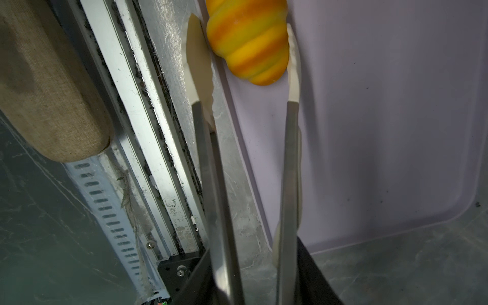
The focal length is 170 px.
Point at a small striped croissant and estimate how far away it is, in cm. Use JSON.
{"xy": [246, 26], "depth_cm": 12.3}
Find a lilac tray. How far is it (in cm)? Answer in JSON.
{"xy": [394, 107], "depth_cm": 18.8}
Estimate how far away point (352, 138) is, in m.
0.198
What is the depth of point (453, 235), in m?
0.254
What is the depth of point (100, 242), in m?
0.227
